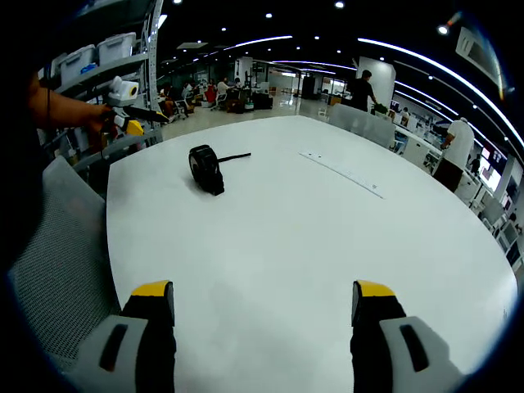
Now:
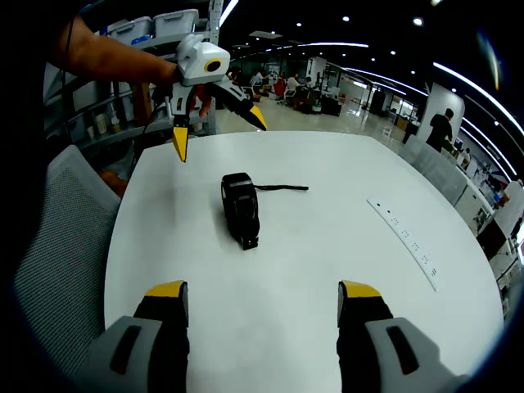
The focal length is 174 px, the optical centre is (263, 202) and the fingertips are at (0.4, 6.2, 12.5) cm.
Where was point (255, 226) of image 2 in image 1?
[219, 177]
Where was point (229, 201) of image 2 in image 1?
[198, 164]
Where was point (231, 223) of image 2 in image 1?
[201, 182]
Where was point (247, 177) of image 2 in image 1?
[208, 146]
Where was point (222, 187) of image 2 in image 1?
[190, 157]
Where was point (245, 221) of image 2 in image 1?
[211, 174]
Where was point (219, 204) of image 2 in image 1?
[188, 176]
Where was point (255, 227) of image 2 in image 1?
[220, 178]
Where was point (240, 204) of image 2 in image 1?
[206, 160]
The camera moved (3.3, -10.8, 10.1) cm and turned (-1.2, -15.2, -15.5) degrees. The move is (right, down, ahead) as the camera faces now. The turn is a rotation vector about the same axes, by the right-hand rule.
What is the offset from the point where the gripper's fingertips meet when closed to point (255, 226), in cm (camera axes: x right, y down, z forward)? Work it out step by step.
Match in image 1: (219, 177)
Lens distortion: small
Without the rotation = (219, 177) rotated by (1.2, 15.2, 15.5) degrees = (274, 169)
Disparity in y = 169 - 226 = -57 px
Pixels from centre = 169 - 202 = -33 px
Depth = (focal length * move down - pixels from centre * move ahead) / disparity = (174 * (-10.8) - (-33) * 10.1) / (-57) = (-1879.2 - (-333.3)) / (-57) = -1545.9 / (-57) = 27.1 cm
Right of the camera: about -1.4 cm
Down from the camera: about 3.8 cm
Offset = (right, down, depth) - fingertips = (-1.4, 3.8, 27.1) - (0.4, 6.2, 12.5) = (-1.8, -2.4, 14.6) cm
Is that point where the fingertips would close? no
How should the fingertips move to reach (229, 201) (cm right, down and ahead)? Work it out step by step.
Match in image 1: (198, 164)
Lens distortion: too large to triangulate
Depth by eye: about 24.8 cm
Right of the camera = (x - centre x) * depth / focal length = (229 - 263) * 24.8 / 174 = -4.8 cm
Down from the camera = (y - centre y) * depth / focal length = (201 - 202) * 24.8 / 174 = -0.1 cm
Offset = (right, down, depth) - fingertips = (-4.8, -0.1, 24.8) - (0.4, 6.2, 12.5) = (-5.2, -6.3, 12.3) cm
Is that point where the fingertips would close? no
